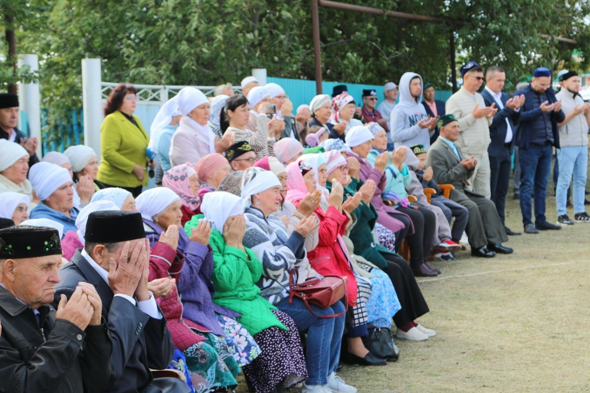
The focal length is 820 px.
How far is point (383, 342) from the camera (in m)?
6.05
